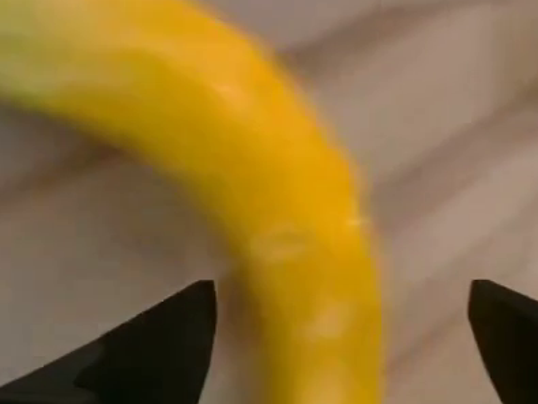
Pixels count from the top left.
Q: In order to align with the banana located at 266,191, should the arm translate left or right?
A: Left
